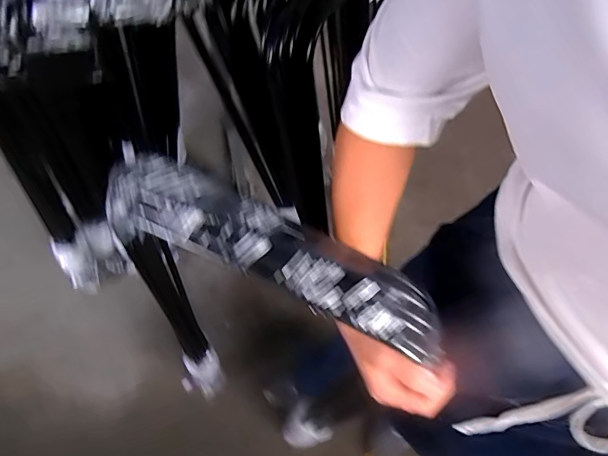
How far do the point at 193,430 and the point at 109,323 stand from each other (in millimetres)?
374

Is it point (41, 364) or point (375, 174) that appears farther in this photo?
point (41, 364)

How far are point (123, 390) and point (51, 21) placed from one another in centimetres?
86.8

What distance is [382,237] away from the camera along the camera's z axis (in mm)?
397

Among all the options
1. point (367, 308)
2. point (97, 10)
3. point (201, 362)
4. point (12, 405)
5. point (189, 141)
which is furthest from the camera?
point (189, 141)

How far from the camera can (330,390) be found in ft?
3.608

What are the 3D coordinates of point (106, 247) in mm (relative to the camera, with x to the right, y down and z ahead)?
(-506, 50, 1124)

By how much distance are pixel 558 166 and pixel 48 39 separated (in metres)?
0.596

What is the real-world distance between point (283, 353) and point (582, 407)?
871 millimetres

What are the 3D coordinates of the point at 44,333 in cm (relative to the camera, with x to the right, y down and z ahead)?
(-66.2, 27.0, 111.7)

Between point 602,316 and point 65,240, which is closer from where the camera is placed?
point 602,316

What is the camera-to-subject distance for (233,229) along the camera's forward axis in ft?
1.224

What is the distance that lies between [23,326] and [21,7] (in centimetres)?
86.1

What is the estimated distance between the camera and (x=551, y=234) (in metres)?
0.308

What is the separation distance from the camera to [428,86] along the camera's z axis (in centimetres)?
32.7

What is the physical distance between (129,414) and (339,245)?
0.912 m

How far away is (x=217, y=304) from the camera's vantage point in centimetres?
114.9

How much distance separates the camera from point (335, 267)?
0.364 meters

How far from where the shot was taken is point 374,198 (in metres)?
0.385

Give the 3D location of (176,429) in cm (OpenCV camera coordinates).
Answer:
(-29.4, 46.4, 100.8)

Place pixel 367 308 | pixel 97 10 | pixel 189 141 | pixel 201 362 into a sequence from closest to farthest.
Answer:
pixel 367 308 < pixel 97 10 < pixel 201 362 < pixel 189 141

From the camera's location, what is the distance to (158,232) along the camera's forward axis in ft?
1.233

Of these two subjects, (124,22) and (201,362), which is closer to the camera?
(124,22)
